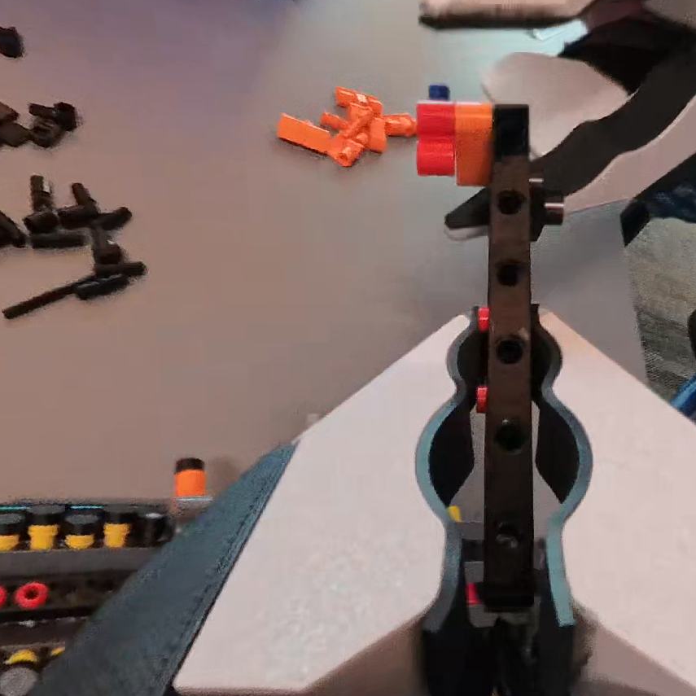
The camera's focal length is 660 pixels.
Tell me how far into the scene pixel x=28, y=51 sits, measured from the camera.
32.9 cm

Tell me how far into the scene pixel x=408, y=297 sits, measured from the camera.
31.6 cm

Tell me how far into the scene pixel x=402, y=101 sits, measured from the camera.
40.7 cm

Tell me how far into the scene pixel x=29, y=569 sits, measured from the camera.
18.5 cm

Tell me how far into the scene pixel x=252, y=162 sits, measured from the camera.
33.5 cm

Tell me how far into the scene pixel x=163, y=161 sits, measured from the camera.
31.7 cm

